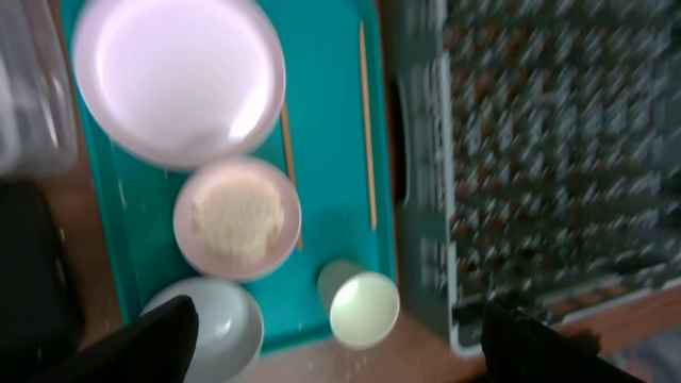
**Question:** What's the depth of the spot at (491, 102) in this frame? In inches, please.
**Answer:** 17.7

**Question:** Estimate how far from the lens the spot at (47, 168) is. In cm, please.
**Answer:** 31.5

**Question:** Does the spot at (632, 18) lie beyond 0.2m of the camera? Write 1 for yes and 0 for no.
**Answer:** 1

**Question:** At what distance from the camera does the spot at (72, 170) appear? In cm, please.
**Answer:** 32.4

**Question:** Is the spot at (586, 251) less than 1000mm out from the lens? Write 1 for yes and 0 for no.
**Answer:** 1

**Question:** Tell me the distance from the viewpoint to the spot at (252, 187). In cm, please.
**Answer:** 35.0

